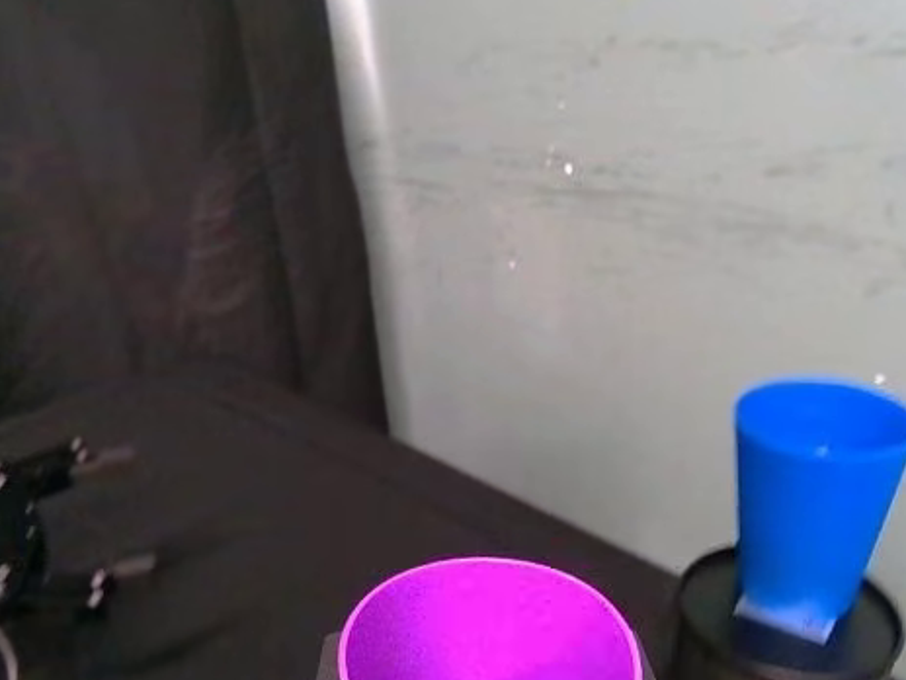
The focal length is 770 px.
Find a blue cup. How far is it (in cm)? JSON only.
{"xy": [809, 469], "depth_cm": 26.6}
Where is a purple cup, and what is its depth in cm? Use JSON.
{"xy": [493, 671], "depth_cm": 16.5}
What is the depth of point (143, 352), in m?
0.871
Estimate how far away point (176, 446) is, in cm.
69.5
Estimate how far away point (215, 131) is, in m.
0.818
